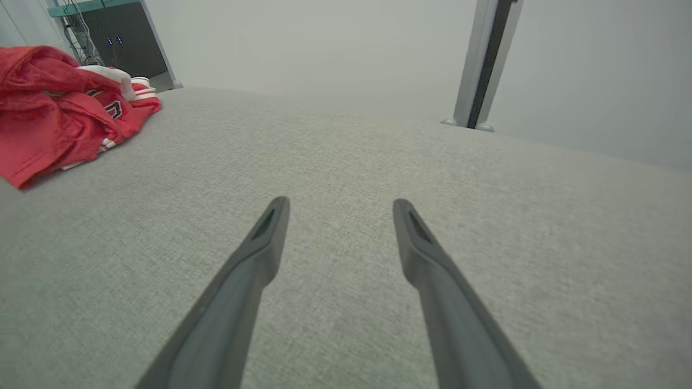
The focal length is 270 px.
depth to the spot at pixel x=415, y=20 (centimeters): 52.9
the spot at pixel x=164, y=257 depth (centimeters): 18.0
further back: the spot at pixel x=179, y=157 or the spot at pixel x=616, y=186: spot at pixel x=179, y=157
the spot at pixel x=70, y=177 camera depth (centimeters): 26.8
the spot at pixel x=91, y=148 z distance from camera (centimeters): 28.6
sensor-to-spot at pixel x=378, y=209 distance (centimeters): 20.6
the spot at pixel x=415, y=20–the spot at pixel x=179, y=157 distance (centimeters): 50.9
